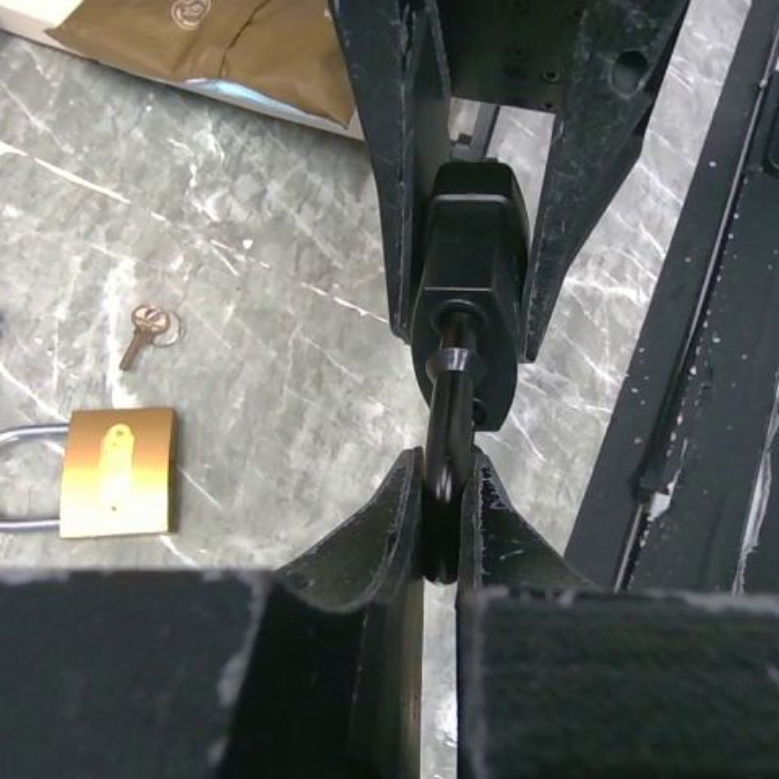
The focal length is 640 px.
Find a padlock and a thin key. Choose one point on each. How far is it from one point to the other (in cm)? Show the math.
Padlock: at (117, 466), depth ~ 32.1 cm
Thin key: at (150, 320), depth ~ 36.7 cm
Gap in the image plane ~ 8.0 cm
Depth gap = 36.7 - 32.1 = 4.6 cm
Distance = sqrt(gap in the image plane**2 + depth gap**2) = sqrt(8.0**2 + 4.6**2) = 9.2 cm
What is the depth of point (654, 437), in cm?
41.3
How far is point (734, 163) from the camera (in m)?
0.506
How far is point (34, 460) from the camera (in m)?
0.331
